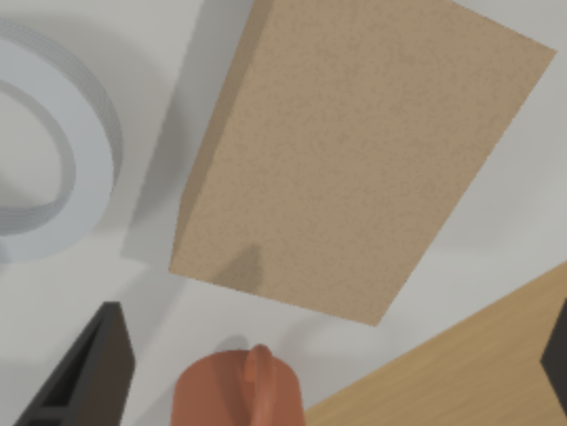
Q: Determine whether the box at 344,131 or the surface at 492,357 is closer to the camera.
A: The box at 344,131.
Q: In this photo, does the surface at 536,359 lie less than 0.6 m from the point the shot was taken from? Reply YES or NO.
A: NO.
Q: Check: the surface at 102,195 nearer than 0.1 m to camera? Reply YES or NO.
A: NO.
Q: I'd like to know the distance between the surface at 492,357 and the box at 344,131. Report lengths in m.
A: About 1.241 m.
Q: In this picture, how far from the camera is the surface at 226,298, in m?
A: About 0.294 m.
